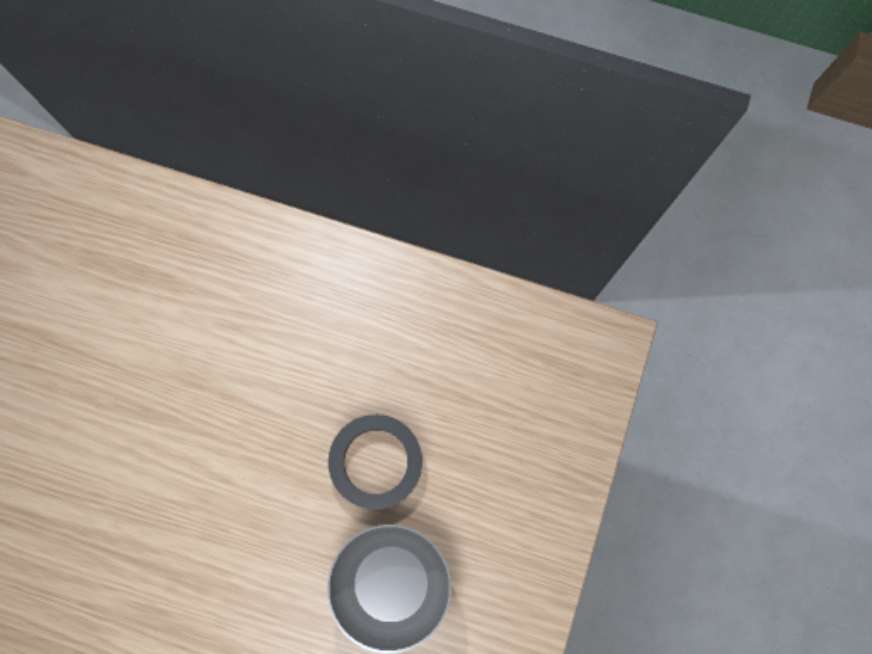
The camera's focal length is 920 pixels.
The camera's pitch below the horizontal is 79 deg.
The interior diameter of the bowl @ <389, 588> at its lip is 0.134 m.
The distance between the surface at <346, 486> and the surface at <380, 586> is 0.123 m.
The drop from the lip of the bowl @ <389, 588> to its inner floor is 0.050 m.
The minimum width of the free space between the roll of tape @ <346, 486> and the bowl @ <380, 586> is 0.022 m.
